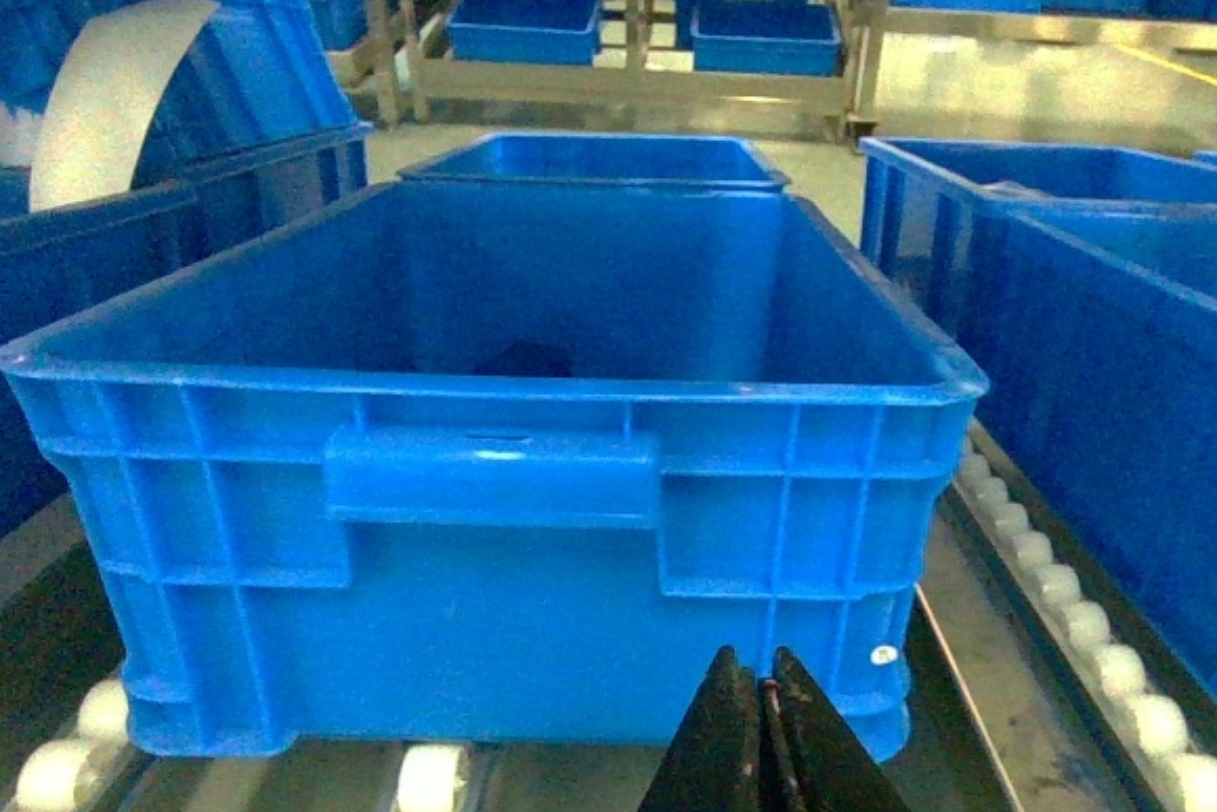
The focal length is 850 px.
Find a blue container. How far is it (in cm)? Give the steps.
Pixel: (468, 462)
Opposite edges: (61, 467), (951, 469)
Apparent size = sqrt((951 - 61)^2 + (469 - 467)^2) = 890 px
Actual size ≈ 29.4 cm
Depth = focal length * actual size / apparent size = 850 * 29.4 / 890 = 28.1 cm
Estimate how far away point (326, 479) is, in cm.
26.0
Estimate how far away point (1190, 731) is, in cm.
38.5
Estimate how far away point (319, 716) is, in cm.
32.7
